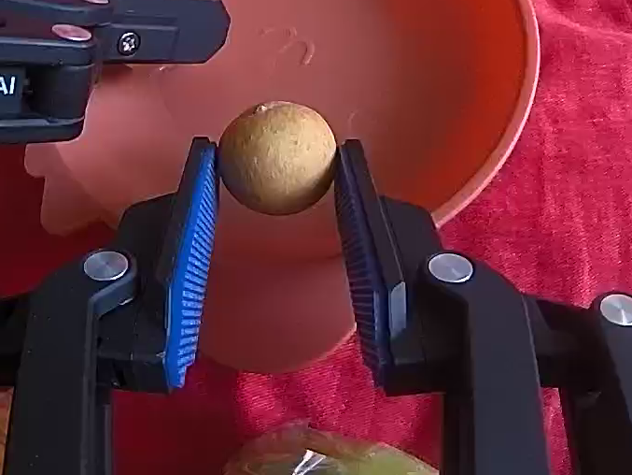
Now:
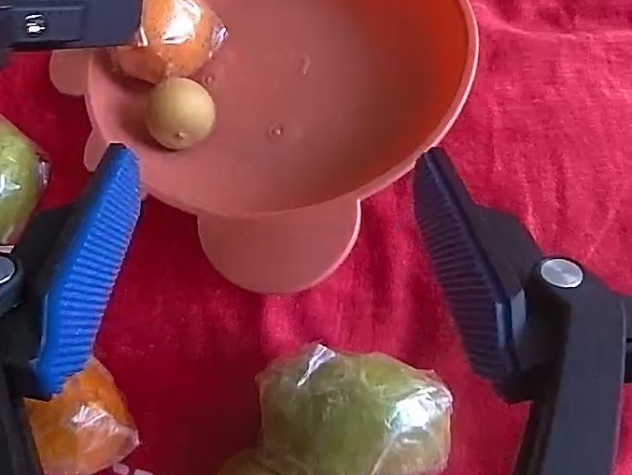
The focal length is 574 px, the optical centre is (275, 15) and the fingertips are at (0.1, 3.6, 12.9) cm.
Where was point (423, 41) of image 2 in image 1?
[464, 30]
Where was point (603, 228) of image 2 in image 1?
out of view
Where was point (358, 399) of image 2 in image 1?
out of view
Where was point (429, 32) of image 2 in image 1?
[472, 18]
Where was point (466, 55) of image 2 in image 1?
[525, 54]
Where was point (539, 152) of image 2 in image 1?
[599, 191]
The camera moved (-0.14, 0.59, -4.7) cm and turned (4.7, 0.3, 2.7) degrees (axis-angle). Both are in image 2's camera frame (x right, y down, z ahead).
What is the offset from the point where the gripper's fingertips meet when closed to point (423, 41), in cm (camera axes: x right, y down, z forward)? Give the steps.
Match in image 1: (464, 30)
Lens distortion: small
With the camera's turn undone = (464, 30) rotated by (-4.7, -0.3, -2.7) degrees = (463, 68)
Parallax in x = 463 - 423 = 40 px
Pixels from centre = 463 - 275 = 188 px
Depth = (focal length · move right - pixels from centre · move ahead) / parallax = (574 · (-0.14) - 188 · (-4.7)) / 40 = (-80.36 - (-883.6)) / 40 = 803.24 / 40 = 20.1 cm
Right of the camera = (x - centre x) · depth / focal length = (423 - 275) · 20.1 / 574 = 5.2 cm
Down from the camera = (y - centre y) · depth / focal length = (41 - 15) · 20.1 / 574 = 0.9 cm
From the fingertips = (right, down, depth) - fingertips = (5.2, 0.9, 20.1) - (0.1, 3.6, 12.9) = (5.1, -2.7, 7.2) cm
Between the fingers? no
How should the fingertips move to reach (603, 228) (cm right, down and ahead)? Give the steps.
Match in image 1: out of view, so can't triangulate
Depth ≈ 14.0 cm
Right of the camera ≈ 9.6 cm
Down from the camera ≈ 6.2 cm
From the fingertips = (right, down, depth) - fingertips = (9.6, 6.2, 14.0) - (0.1, 3.6, 12.9) = (9.5, 2.6, 1.1) cm
Between the fingers? no
